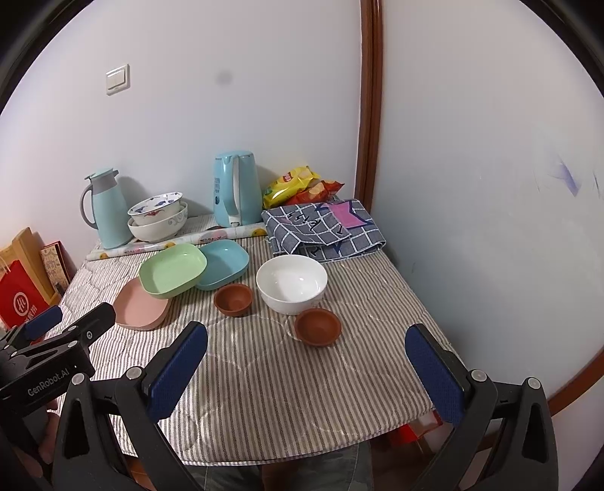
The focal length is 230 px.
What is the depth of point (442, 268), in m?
0.504
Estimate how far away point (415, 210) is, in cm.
58.4
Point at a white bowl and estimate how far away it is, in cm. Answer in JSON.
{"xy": [292, 283], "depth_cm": 43.8}
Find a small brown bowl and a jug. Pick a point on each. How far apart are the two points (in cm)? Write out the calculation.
Small brown bowl: pixel (317, 326), depth: about 36.9 cm
Jug: pixel (238, 193), depth: about 56.9 cm
Difference across the image: about 34.1 cm
Depth difference = 56.9 - 36.9 = 20.0 cm
Total distance = sqrt(difference across the image^2 + depth difference^2) = sqrt(34.1^2 + 20.0^2) = 39.5 cm
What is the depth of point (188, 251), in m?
0.464
